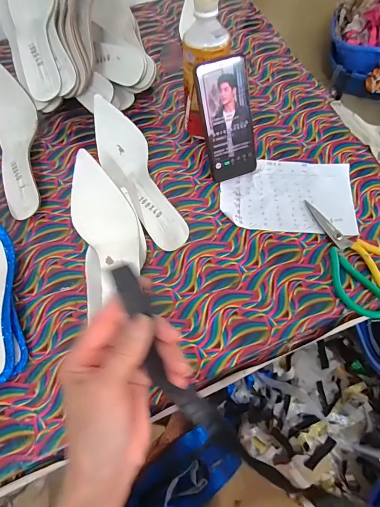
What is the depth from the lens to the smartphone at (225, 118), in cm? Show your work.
Edges: (218, 60), (233, 178)
Actual size across the view ≈ 17.4 cm
Size in the image = √((233 - 218)² + (178 - 60)²) = 119 px
Focal length ≈ 310 px
Depth = focal length · actual size / size in the image = 310 · 17.4 / 119 = 45.3 cm
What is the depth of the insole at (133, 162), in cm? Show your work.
Edges: (96, 94), (171, 251)
Actual size across the view ≈ 25.7 cm
Size in the image = √((171 - 96)² + (251 - 94)²) = 174 px
Depth = focal length · actual size / size in the image = 310 · 25.7 / 174 = 45.8 cm
